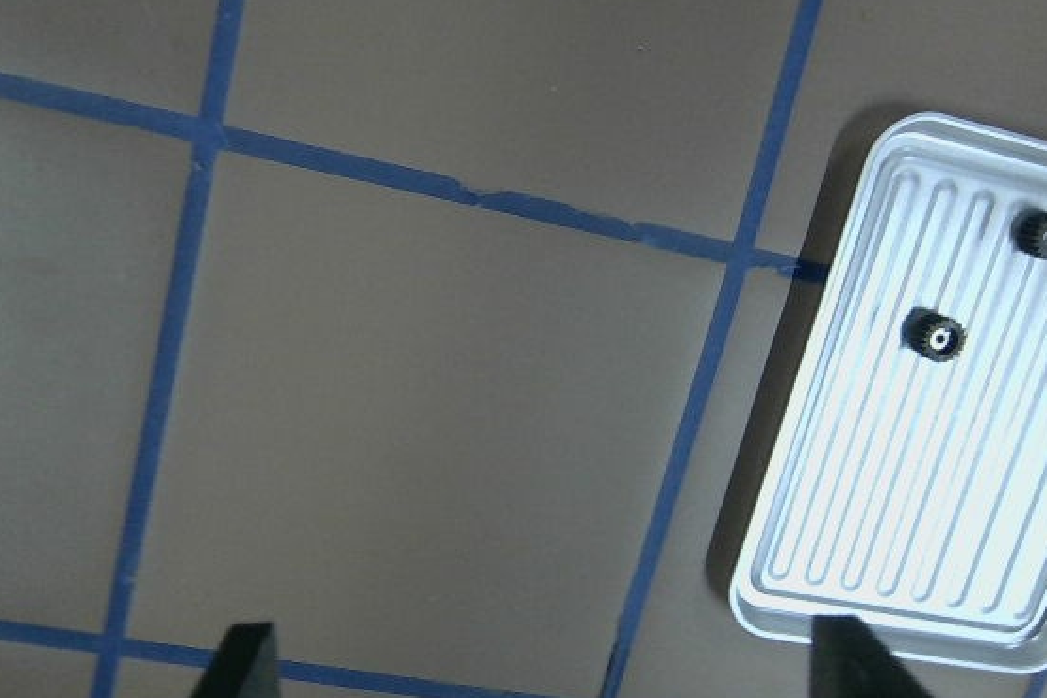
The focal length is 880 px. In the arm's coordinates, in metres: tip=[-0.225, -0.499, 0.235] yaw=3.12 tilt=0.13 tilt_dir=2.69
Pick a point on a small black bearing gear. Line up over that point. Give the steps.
Small black bearing gear: pixel (1042, 232)
Spot straight below the gripper: (437, 364)
Gap right in the image ≈ 0.280 m
Gap up in the image ≈ 0.051 m
Image right, in the arm's axes = (cos(yaw), sin(yaw)) = (cos(3.12), sin(3.12)) = (-1.000, 0.022)
Image up, in the arm's axes = (-sin(yaw), cos(yaw)) = (-0.022, -1.000)
Move = gap right × image right + gap up × image up = 0.280 × (-1.000, 0.022) + 0.051 × (-0.022, -1.000) = (-0.281, -0.045) m
Target = tip + move = (-0.225, -0.499) + (-0.281, -0.045) = (-0.506, -0.544) m
Distance to move = √((-0.281)² + (-0.045)²) = 0.285 m
Lined up already (within 0.02 m)? 0.285 ≥ 0.02, so no
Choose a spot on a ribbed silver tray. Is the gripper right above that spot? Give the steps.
Ribbed silver tray: pixel (915, 506)
Spot straight below the gripper: (437, 364)
Gap right in the image ≈ 0.238 m
Gap up in the image ≈ -0.086 m
Image right, in the arm's axes = (cos(yaw), sin(yaw)) = (cos(3.12), sin(3.12)) = (-1.000, 0.022)
Image up, in the arm's axes = (-sin(yaw), cos(yaw)) = (-0.022, -1.000)
Move = gap right × image right + gap up × image up = 0.238 × (-1.000, 0.022) + (-0.086) × (-0.022, -1.000) = (-0.236, 0.091) m
Target = tip + move = (-0.225, -0.499) + (-0.236, 0.091) = (-0.461, -0.408) m
Distance to move = √((-0.236)² + 0.091²) = 0.253 m
Lined up (within 0.02 m)? 0.253 ≥ 0.02, so no
